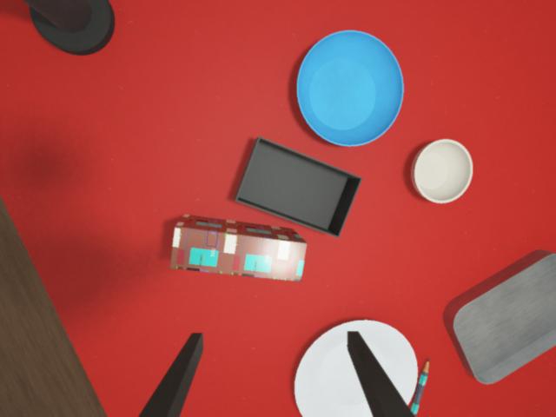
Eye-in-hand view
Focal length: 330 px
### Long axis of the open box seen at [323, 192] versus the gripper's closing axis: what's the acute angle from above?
21°

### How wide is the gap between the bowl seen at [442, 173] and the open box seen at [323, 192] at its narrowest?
0.083 m

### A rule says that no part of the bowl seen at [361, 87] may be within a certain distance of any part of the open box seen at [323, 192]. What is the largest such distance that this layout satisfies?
0.029 m

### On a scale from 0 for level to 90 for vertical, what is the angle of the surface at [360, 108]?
0°

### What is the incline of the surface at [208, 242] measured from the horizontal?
0°

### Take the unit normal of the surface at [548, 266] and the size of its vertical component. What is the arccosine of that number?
0°

